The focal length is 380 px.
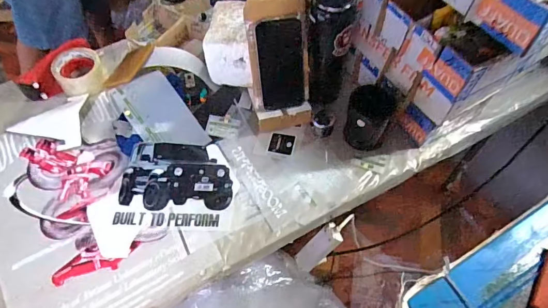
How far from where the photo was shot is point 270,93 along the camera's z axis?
712 mm

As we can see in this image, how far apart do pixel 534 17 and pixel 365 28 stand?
0.964 feet

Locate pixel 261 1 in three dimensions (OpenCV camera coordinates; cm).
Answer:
(-2.0, -24.6, 61.9)

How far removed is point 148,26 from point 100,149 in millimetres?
332

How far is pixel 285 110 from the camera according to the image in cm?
73.7

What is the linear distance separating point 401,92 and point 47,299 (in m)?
0.702

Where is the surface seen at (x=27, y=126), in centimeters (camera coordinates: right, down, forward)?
(-51.3, -5.8, 79.9)

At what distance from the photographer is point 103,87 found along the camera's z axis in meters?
0.846

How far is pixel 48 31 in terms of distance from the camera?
1.412 m

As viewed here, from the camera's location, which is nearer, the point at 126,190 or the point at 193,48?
the point at 126,190

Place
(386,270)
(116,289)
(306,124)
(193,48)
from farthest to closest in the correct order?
1. (386,270)
2. (193,48)
3. (306,124)
4. (116,289)

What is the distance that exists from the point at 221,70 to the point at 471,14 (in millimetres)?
456

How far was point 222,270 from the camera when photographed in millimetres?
635

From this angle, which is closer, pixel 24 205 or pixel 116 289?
pixel 116 289

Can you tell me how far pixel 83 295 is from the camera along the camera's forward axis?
0.612 meters

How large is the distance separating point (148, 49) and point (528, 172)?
3.447ft

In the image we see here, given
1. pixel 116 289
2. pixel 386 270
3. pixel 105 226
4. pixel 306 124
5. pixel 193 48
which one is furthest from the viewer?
pixel 386 270

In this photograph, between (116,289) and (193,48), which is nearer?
(116,289)

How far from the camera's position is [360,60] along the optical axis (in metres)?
0.802

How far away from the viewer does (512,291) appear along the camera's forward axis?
41.4cm

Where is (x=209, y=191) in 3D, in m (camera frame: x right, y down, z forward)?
(-0.120, 0.069, 0.711)

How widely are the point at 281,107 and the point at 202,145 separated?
0.173 m

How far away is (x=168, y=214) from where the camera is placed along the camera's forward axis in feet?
2.265
